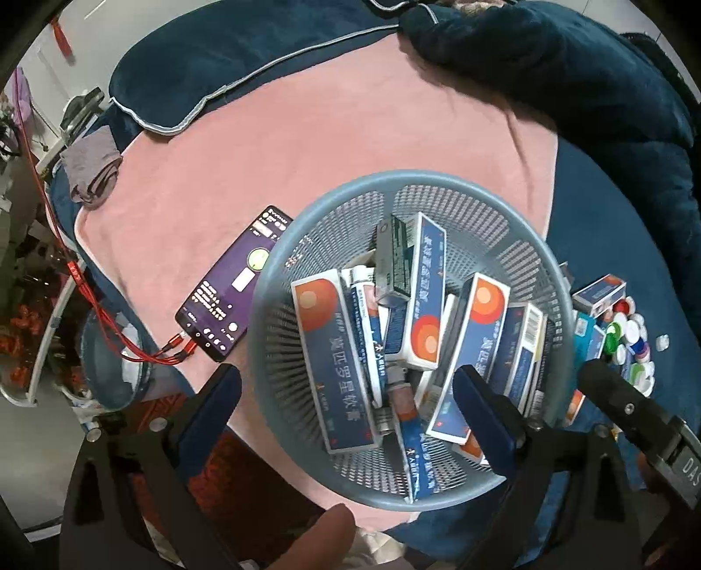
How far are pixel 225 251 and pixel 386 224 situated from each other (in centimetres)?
15.8

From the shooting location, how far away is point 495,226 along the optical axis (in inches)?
8.34

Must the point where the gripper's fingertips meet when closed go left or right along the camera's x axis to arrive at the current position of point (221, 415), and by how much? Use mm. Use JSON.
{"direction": "left", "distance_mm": 47}

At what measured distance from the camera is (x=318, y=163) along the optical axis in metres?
0.290

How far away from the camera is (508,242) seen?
0.696ft

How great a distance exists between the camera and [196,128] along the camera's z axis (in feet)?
0.899

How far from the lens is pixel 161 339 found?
240mm

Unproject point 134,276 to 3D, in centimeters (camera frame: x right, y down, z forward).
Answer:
(-25.9, -1.8, 25.0)

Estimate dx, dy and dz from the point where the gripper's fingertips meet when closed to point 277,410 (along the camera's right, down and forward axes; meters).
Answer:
(-0.045, 0.040, 0.023)

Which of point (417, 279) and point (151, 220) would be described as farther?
point (151, 220)

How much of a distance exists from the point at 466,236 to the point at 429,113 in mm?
247

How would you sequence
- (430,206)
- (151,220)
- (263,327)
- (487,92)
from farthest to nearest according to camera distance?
1. (487,92)
2. (151,220)
3. (430,206)
4. (263,327)

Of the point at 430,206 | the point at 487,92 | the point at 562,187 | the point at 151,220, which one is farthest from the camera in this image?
the point at 487,92

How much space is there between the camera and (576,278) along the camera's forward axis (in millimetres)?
276

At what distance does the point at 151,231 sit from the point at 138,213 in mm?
44

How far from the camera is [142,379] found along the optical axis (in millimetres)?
402

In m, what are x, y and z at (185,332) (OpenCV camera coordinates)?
(-0.166, 0.041, 0.235)

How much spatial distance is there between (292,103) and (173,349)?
1.162ft

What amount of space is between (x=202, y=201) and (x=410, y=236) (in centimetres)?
22.7

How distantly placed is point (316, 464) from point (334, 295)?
11.4cm

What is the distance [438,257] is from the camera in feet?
0.715

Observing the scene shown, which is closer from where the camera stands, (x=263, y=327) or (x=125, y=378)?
(x=263, y=327)

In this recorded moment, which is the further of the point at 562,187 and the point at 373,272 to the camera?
the point at 562,187

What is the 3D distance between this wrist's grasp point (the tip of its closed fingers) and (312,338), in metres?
0.057

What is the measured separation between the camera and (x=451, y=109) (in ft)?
1.145

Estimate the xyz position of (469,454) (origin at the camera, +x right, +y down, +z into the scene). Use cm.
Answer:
(8.9, 12.0, 15.8)

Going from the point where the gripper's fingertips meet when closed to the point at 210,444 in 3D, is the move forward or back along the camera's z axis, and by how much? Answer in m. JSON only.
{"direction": "back", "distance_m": 0.058}
